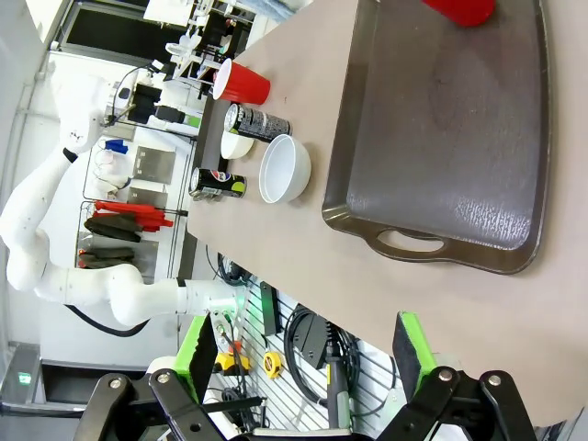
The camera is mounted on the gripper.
The distance from the camera to pixel <469, 30> is 0.3m.
Of the two, pixel <175, 327> and pixel <203, 299>, the one nearest the camera is pixel <203, 299>.
Measured from the camera, pixel <197, 50> is 2.6m away.
